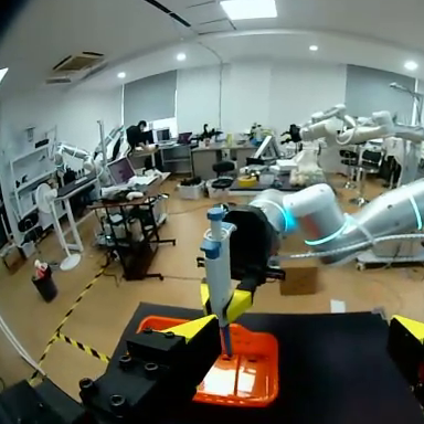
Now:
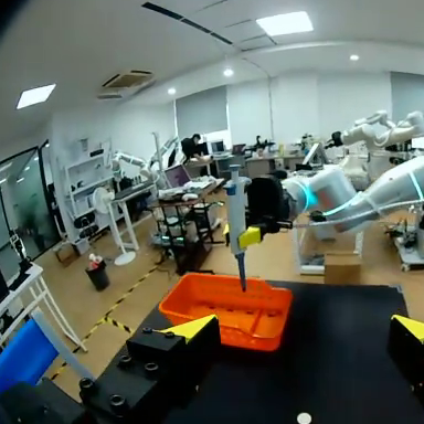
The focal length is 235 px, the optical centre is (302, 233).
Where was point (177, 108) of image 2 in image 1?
[125, 94]
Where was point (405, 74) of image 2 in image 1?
[362, 68]
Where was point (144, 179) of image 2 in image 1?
[87, 172]
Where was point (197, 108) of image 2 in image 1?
[145, 94]
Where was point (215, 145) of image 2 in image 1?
[161, 133]
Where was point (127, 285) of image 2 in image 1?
[75, 294]
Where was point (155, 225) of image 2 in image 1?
[98, 223]
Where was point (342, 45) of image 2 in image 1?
[303, 35]
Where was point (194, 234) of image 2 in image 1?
[139, 233]
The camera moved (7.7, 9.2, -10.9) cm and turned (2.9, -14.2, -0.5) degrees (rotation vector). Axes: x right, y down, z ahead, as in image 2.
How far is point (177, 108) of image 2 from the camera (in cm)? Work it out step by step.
Match in image 1: (125, 94)
Lens distortion: too large to triangulate
Estimated depth ≈ 483.7 cm
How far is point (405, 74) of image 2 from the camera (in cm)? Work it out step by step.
Match in image 1: (362, 68)
Lens distortion: too large to triangulate
Estimated depth ≈ 382.7 cm
